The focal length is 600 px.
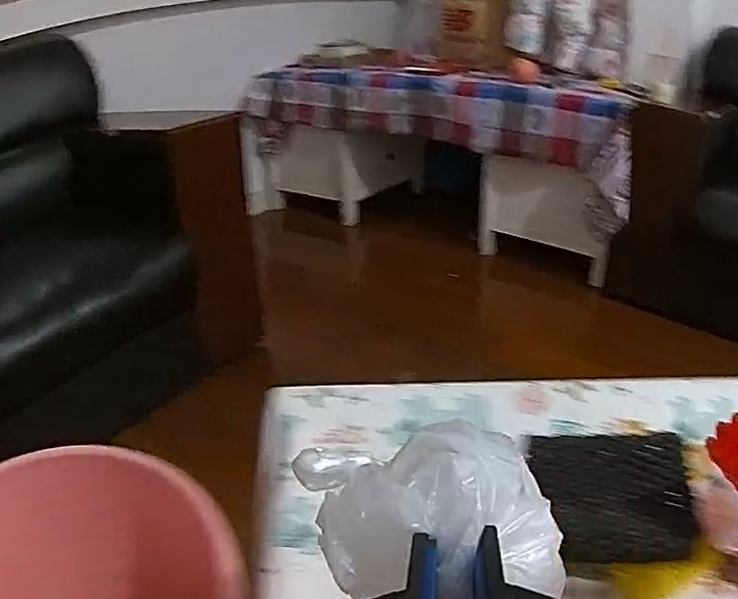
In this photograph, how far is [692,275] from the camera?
1.332 meters

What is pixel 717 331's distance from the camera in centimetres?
133.8

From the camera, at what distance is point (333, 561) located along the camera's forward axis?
12.9 cm

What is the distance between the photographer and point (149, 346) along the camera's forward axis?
1.135 metres

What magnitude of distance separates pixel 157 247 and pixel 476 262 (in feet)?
3.242

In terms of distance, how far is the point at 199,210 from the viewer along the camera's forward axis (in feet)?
3.763

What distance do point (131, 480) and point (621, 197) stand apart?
53.37 inches

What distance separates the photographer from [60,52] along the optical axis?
133.3 cm

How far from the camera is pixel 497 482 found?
0.125 m

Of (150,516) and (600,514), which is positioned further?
(150,516)

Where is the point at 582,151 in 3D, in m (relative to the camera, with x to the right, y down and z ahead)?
(0.534, -0.396, 1.456)

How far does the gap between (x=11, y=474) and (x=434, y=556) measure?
307 mm

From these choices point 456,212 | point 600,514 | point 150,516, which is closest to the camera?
point 600,514

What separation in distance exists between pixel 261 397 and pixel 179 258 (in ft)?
1.115

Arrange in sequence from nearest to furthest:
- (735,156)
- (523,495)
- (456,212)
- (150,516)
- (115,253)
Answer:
(523,495) → (150,516) → (115,253) → (735,156) → (456,212)

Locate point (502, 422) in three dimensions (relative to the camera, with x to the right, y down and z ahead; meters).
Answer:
(0.084, 0.077, 0.367)

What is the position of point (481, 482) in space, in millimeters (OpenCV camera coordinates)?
(24, 39, 123)

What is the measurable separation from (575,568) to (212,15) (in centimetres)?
200.3

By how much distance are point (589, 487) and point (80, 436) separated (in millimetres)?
1019

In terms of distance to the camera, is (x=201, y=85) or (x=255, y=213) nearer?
(x=201, y=85)

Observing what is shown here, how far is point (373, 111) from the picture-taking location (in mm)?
1808

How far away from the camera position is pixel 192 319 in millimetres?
1210

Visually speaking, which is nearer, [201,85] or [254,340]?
[254,340]
